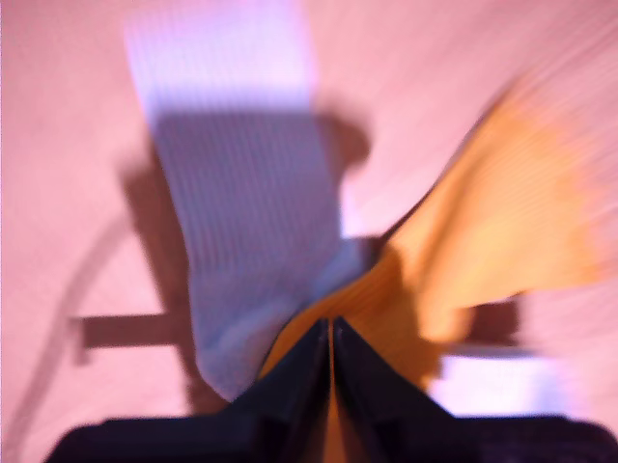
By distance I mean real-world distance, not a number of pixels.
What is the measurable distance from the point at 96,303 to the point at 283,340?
8.8 centimetres

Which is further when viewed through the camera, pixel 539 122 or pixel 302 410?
pixel 539 122

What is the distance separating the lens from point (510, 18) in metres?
0.211

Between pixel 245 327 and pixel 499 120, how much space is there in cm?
15.1

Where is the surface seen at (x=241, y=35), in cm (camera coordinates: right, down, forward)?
(-3.5, -9.7, 21.1)

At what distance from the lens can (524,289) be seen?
0.648 ft

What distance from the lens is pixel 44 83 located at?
21.0cm

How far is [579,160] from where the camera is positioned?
0.204m

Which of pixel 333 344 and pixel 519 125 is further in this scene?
pixel 519 125

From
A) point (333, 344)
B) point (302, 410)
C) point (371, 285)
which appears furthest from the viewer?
point (371, 285)

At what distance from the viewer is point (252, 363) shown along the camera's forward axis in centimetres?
19.0

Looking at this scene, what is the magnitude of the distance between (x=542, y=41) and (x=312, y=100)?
0.373 feet

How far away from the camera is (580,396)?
0.195 metres

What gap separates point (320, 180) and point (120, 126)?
98 millimetres

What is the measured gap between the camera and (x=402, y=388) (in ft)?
0.292

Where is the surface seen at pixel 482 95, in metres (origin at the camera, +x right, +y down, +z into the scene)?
(0.079, -0.067, 0.208)

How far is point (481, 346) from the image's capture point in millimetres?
195

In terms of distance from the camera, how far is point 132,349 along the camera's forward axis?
0.198m

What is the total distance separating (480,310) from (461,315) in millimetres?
10

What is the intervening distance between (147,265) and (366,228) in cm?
10.2

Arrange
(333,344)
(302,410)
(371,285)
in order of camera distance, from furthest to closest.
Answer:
1. (371,285)
2. (333,344)
3. (302,410)

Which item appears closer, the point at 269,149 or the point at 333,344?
the point at 333,344

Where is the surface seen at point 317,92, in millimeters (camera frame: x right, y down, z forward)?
(1, -69, 208)
